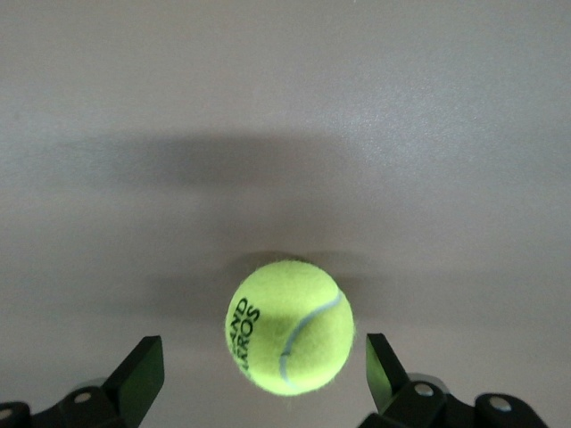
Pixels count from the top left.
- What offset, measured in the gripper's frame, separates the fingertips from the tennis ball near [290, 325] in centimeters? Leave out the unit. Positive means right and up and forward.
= [+1.2, +1.5, -1.6]
